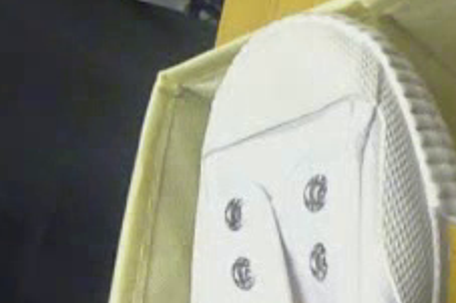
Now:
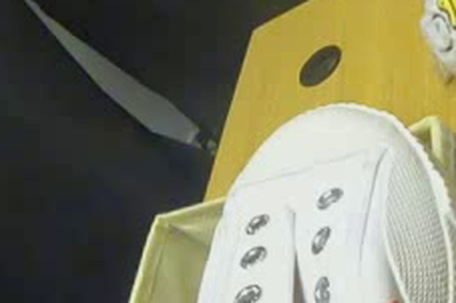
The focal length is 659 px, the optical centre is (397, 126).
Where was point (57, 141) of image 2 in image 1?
[32, 23]
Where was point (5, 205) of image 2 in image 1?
out of view
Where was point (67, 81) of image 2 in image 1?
out of view
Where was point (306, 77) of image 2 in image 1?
out of view
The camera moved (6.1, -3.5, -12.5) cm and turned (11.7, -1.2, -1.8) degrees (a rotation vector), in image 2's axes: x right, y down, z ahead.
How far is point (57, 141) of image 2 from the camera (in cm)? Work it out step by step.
In image 1: (32, 23)
Lens distortion: too large to triangulate
Estimated depth ~ 86.2 cm
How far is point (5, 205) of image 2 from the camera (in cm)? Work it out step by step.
In image 1: out of view, so can't triangulate
Estimated depth ~ 77.1 cm
